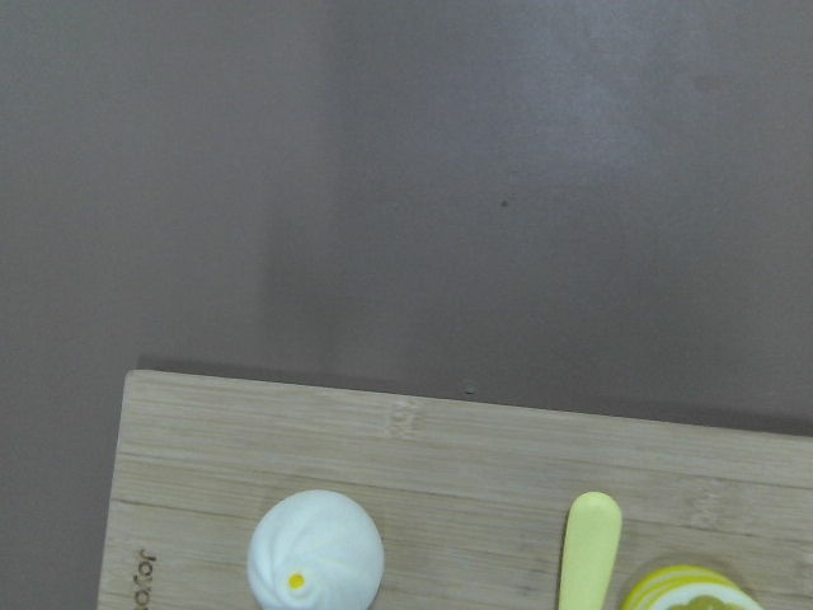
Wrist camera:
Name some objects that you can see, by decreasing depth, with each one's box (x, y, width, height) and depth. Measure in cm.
- wooden cutting board: [98, 371, 715, 239]; 26.7 cm
- yellow knife: [558, 492, 64, 118]; 25.3 cm

